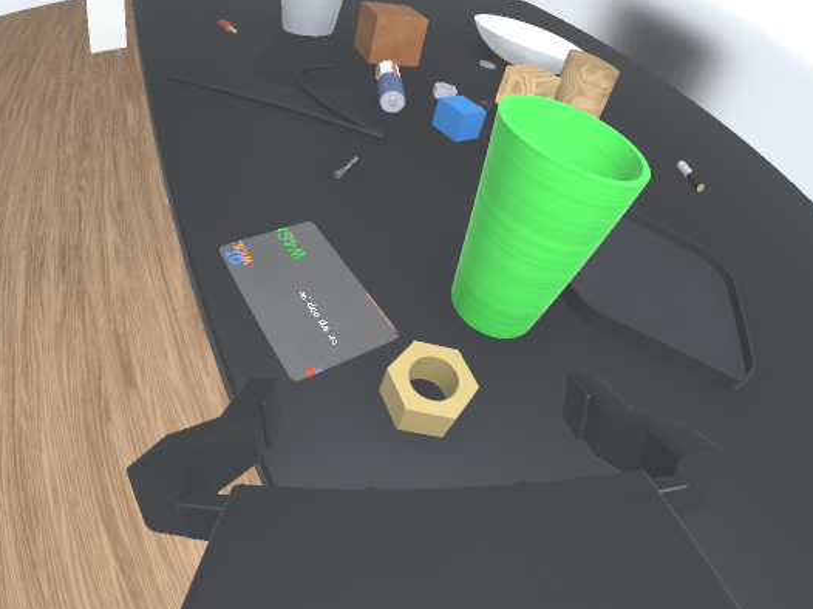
In this wrist-cam shot, should you move up or down to point straight at the battery located at x=390, y=87? Reply in plain English. Go up.
Robot, is the card under 170 mm from your finger tips? Return a boolean. true
Within 43 mm, is the end effector aimed at the bolt? Return a boolean. false
How far the fingers are from the nut located at x=444, y=90? Reply in plain English. The fingertips are 319 mm from the nut located at x=444, y=90.
From the tips of the fingers, how far forward along the approach axis is the block located at x=458, y=118? Reply in plain English. Approx. 211 mm.
